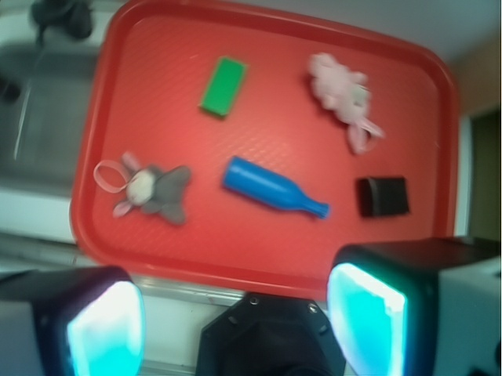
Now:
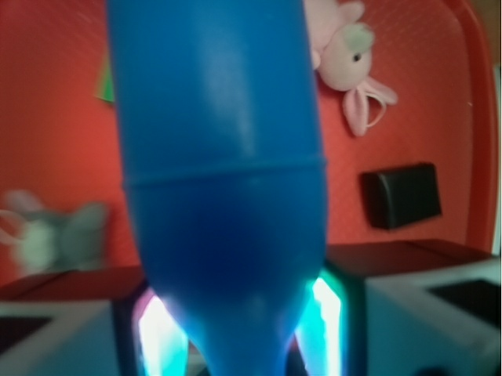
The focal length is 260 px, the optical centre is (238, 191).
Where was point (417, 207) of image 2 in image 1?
[393, 205]
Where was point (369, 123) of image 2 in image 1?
[362, 146]
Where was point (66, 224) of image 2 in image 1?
[164, 175]
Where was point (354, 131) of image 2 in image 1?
[353, 150]
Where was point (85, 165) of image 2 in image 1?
[180, 145]
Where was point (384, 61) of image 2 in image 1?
[377, 110]
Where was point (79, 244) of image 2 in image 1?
[170, 189]
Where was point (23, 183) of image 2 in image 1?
[136, 149]
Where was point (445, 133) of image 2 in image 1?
[419, 163]
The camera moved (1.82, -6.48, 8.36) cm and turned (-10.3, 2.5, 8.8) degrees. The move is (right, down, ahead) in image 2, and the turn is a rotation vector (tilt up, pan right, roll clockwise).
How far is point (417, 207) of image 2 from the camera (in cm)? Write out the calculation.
Match in image 1: (393, 205)
Lens distortion: too large to triangulate
Depth ≈ 16.6 cm
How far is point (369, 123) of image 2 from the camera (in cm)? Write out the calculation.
Match in image 1: (362, 146)
Lens distortion: small
Corrected for the turn = (362, 146) rotated by (10.3, -2.5, -8.8) degrees = (343, 79)
Disparity in y = 79 - 123 = -44 px
Pixels from centre = 79 - 191 = -112 px
Depth = (focal length · move down - pixels from centre · move ahead) / disparity = (260 · (-6.48) - (-112) · 8.36) / (-44) = (-1684.8 - (-936.32)) / (-44) = -748.48 / (-44) = 17.0 cm
